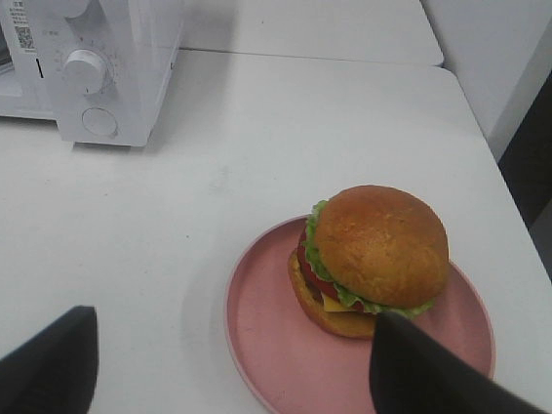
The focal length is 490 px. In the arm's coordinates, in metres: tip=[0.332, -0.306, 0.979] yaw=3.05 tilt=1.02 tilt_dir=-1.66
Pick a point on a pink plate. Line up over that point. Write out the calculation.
Pink plate: at (269, 342)
Spot straight below the gripper: below the picture
Offset right in the picture: about 0.031 m
Offset up in the picture: about 0.106 m
Picture right, in the arm's axes = (cos(yaw), sin(yaw)) = (cos(3.05), sin(3.05)) = (-0.996, 0.091)
Picture up, in the arm's axes = (-sin(yaw), cos(yaw)) = (-0.091, -0.996)
Move = offset right * picture right + offset up * picture up = 0.031 * (-0.996, 0.091) + 0.106 * (-0.091, -0.996) = (-0.041, -0.103) m
Target = tip + move = (0.332, -0.306) + (-0.041, -0.103) = (0.291, -0.409) m
Distance to move = sqrt((-0.041)^2 + (-0.103)^2) = 0.111 m
Lined up before the move (within 0.02 m)? 0.111 >= 0.02, so no
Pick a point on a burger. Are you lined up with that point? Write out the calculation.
Burger: at (372, 258)
Spot straight below the gripper: below the picture
Offset right in the picture: about 0.097 m
Offset up in the picture: about 0.134 m
Picture right, in the arm's axes = (cos(yaw), sin(yaw)) = (cos(3.05), sin(3.05)) = (-0.996, 0.091)
Picture up, in the arm's axes = (-sin(yaw), cos(yaw)) = (-0.091, -0.996)
Move = offset right * picture right + offset up * picture up = 0.097 * (-0.996, 0.091) + 0.134 * (-0.091, -0.996) = (-0.109, -0.125) m
Target = tip + move = (0.332, -0.306) + (-0.109, -0.125) = (0.223, -0.431) m
Distance to move = sqrt((-0.109)^2 + (-0.125)^2) = 0.166 m
Lined up (within 0.02 m)? 0.166 >= 0.02, so no
